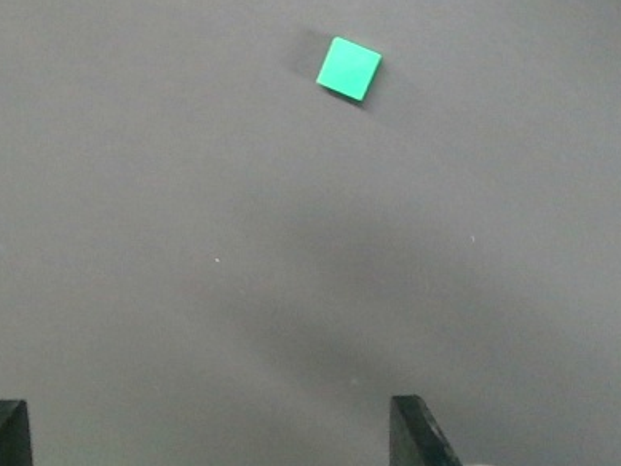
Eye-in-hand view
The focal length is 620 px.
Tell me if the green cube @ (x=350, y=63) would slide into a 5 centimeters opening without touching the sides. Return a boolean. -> True
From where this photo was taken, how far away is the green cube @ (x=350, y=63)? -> Approx. 45.1 centimeters
